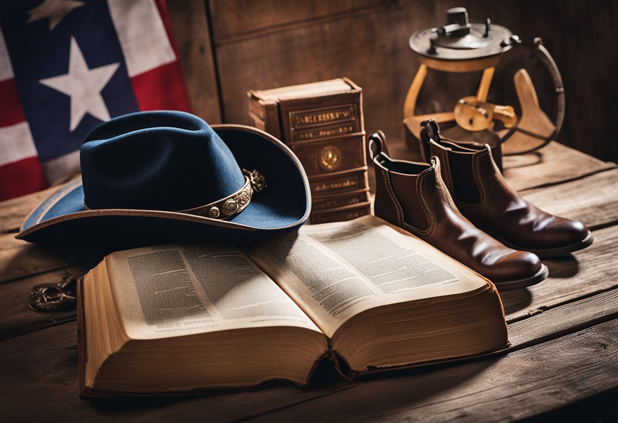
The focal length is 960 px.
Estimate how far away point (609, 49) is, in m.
1.704
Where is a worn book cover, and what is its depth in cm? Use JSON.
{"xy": [279, 311], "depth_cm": 99.3}
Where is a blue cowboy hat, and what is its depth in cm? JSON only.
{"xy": [172, 187], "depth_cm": 111.5}
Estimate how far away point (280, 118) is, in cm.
131.8
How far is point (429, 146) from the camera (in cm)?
127.2
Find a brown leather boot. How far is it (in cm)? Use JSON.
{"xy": [444, 220], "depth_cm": 116.3}
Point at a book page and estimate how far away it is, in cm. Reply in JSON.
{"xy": [359, 269], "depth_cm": 107.4}
